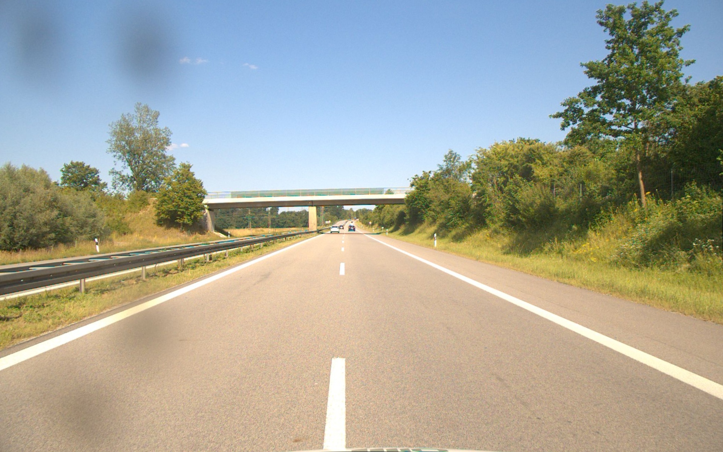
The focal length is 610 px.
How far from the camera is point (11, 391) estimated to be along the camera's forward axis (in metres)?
5.55

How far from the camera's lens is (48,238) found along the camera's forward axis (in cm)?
6027

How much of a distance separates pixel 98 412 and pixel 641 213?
2398cm

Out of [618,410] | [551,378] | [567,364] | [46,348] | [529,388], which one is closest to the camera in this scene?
[618,410]

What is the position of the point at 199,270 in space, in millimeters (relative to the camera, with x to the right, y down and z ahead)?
(-5429, 1477, 19700)

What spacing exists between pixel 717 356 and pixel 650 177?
890 inches

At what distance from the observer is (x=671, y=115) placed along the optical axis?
2431 centimetres

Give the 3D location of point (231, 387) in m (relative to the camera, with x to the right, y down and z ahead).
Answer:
(-1.28, 1.47, 5.71)

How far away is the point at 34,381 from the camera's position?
19.6 ft

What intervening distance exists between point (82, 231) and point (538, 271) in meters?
61.8

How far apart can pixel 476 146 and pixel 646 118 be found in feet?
91.2

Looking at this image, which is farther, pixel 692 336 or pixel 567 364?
pixel 692 336

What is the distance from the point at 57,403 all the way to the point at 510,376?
424 cm

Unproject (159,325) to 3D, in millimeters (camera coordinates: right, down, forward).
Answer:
(-3130, 1480, 9163)

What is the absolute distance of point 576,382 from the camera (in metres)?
5.97

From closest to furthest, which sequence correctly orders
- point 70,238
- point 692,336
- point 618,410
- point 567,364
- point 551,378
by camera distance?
point 618,410 < point 551,378 < point 567,364 < point 692,336 < point 70,238

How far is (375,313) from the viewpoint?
10600mm

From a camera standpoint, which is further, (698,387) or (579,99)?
(579,99)

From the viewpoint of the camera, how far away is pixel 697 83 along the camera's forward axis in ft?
84.5

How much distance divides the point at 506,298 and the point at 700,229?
34.7ft

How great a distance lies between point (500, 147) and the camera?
51.2 metres

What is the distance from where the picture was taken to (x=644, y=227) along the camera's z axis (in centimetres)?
2296
